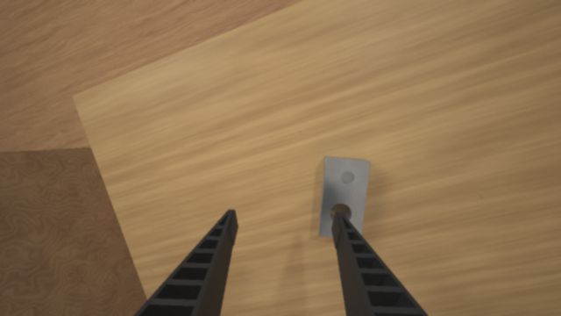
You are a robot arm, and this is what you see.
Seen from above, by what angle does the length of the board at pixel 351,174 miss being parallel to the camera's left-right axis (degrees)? 86
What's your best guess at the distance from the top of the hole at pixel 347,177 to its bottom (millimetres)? 4
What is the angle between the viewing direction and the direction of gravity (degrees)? 10
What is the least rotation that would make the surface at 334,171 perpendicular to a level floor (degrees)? 90
